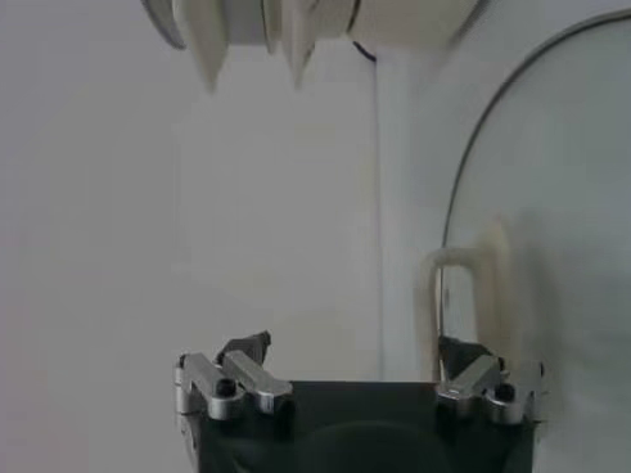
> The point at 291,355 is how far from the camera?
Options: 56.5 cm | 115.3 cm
56.5 cm
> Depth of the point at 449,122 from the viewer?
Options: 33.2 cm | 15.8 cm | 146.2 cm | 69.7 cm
33.2 cm
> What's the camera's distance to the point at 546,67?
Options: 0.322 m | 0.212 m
0.212 m
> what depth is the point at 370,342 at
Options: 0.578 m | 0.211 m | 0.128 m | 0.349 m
0.578 m
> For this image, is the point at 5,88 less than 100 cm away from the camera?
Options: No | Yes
Yes
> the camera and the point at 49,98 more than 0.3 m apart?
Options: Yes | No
Yes
